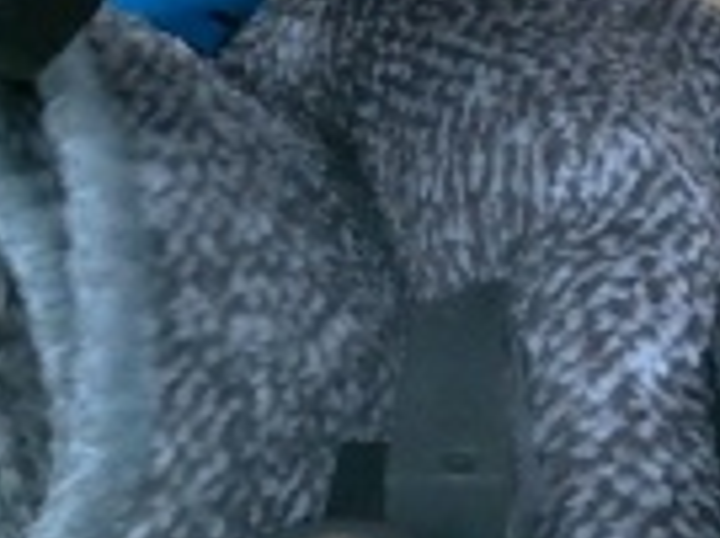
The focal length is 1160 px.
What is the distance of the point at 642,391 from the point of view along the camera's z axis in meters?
0.078

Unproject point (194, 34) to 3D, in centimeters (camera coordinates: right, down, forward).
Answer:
(-1.8, -2.7, 13.6)

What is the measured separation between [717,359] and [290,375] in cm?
3.2

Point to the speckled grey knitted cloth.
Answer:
(562, 173)

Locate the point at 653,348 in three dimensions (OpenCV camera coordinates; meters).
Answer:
(0.021, 0.006, 0.080)

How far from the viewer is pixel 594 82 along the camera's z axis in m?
0.089

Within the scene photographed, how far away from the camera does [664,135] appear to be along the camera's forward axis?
0.292ft

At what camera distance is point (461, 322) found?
0.084 m

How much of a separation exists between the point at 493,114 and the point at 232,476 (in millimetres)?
34

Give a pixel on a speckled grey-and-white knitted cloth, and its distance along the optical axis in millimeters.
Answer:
(642, 173), 87 millimeters

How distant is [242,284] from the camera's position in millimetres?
90

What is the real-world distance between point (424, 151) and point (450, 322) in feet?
0.049

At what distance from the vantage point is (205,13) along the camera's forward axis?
0.445 feet

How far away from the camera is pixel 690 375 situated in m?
0.080

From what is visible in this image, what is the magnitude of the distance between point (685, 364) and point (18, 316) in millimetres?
56

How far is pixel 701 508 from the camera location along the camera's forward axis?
0.238 ft
